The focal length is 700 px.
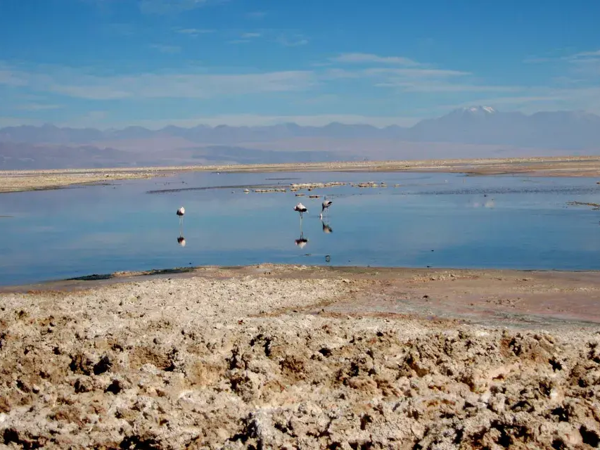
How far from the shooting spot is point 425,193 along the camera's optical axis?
46683 mm

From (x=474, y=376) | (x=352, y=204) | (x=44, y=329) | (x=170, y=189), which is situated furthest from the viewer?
(x=170, y=189)

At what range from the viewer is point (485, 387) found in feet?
22.1

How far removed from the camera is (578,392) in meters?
6.24

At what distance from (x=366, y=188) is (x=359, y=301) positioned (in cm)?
4052

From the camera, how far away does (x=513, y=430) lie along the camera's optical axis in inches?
218

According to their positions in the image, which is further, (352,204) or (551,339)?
(352,204)

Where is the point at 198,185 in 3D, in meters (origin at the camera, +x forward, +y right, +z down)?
(65.50, -9.49, -3.70)

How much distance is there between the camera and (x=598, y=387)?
6.26 meters

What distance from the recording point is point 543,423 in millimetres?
5530

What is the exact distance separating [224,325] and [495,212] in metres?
24.8

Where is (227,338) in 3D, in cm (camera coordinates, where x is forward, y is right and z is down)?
(797, -82, 129)

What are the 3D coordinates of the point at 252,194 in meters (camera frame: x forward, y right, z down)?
(49.63, -3.32, -2.16)

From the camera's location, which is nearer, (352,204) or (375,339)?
(375,339)

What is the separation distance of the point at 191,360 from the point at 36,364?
175cm

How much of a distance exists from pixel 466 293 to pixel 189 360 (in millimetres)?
7796

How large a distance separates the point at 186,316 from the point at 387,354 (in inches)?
146

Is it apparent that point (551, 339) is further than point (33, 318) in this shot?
No

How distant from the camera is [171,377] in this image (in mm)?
7059

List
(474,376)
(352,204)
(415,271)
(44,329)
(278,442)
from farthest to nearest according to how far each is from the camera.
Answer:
(352,204) → (415,271) → (44,329) → (474,376) → (278,442)

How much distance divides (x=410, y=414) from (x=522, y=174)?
66955 mm

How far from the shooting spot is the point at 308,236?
24.9 m

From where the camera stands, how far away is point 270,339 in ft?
25.7
